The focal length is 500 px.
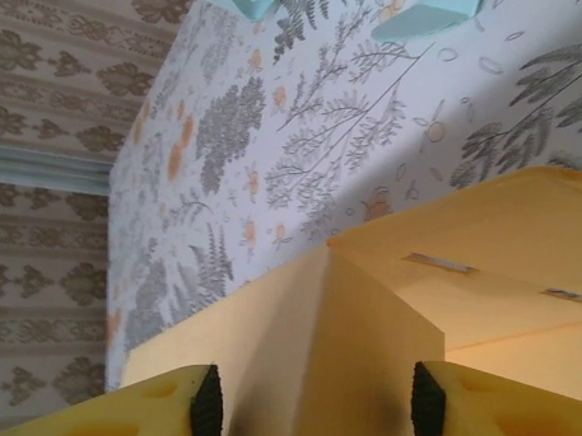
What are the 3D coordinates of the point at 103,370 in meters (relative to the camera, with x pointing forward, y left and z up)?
(0.715, 0.262, -0.214)

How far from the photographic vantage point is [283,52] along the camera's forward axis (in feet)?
1.109

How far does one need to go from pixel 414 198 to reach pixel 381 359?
12.9 centimetres

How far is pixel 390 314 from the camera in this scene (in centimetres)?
10.6

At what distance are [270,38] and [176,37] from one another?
24.6 centimetres

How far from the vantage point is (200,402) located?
80 mm

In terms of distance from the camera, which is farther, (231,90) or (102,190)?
(102,190)

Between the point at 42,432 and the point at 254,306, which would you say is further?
the point at 254,306

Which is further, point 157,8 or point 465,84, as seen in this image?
point 157,8

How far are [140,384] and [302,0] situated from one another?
11.69 inches

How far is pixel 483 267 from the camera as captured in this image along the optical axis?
0.109m

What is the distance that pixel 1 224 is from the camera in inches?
28.98

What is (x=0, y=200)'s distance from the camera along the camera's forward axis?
2.460ft

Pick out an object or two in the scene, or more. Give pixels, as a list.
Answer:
- box [499,235]

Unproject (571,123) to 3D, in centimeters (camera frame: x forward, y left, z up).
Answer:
(15.9, -9.3, 3.1)

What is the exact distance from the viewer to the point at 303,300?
0.096 metres

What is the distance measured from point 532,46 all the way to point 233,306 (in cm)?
14.1

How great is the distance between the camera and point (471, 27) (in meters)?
0.199
